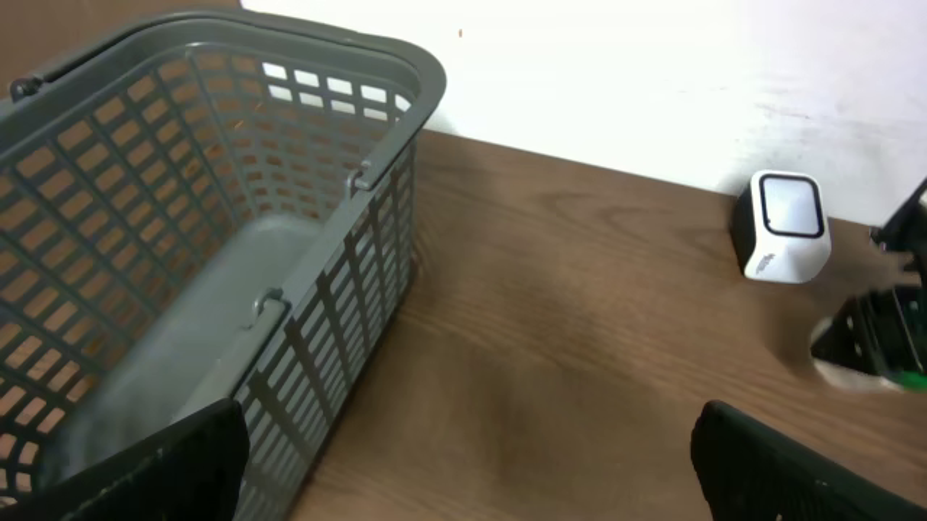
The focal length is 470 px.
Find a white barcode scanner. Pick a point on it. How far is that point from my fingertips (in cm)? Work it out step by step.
Where the fingertips would meet: at (463, 427), depth ≈ 9.5 cm
White barcode scanner: at (779, 233), depth ≈ 55.7 cm
Ahead = object depth − fingertip depth = 55.7 − 9.5 = 46.2 cm
Right of the fingertips ≈ 37.3 cm
Down from the fingertips ≈ -6.7 cm
Total distance = √(ahead² + right² + down²) = √(46.2² + 37.3² + (-6.7)²) = 59.8 cm
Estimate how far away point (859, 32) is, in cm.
49.6
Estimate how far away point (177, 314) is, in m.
0.52
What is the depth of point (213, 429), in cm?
8.6
